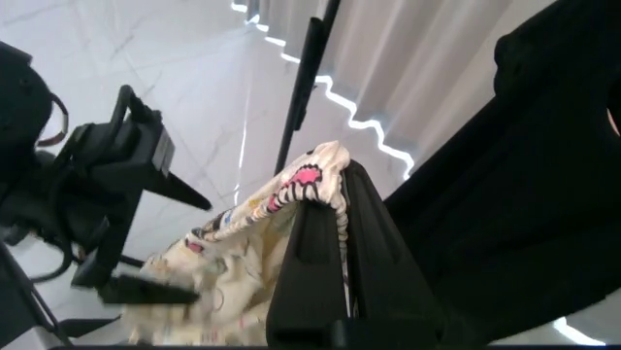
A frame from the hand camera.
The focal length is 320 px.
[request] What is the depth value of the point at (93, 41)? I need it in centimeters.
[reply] around 146.3 centimeters
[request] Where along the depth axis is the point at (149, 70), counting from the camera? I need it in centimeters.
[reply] around 142.2 centimeters
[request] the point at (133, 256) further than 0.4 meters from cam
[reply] yes
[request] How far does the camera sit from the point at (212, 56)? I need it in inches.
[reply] around 59.9 inches
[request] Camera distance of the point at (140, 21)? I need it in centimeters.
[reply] around 157.2 centimeters
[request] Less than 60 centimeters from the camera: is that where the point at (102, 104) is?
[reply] no
